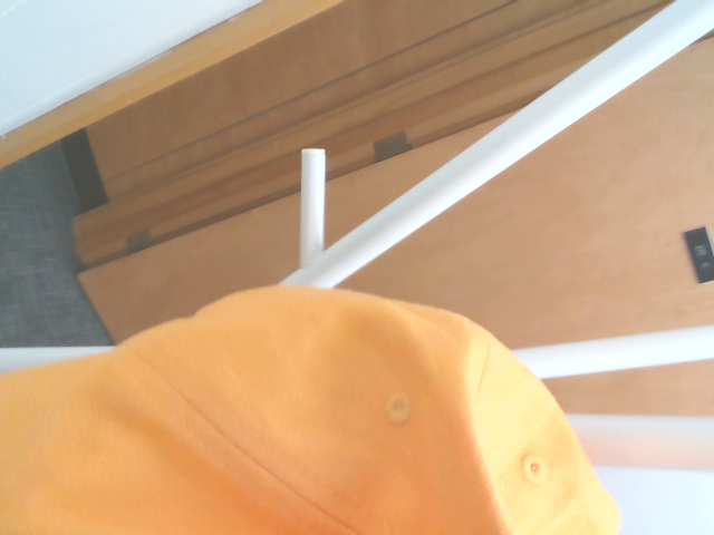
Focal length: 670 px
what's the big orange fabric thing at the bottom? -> a cap
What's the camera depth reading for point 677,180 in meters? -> 1.31 m
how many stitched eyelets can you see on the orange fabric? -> two
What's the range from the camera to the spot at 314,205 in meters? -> 0.35 m
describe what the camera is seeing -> An orange cap sits in front of a white rack-like frame of bars, with brown wooden panels and a patch of grey carpet behind it.
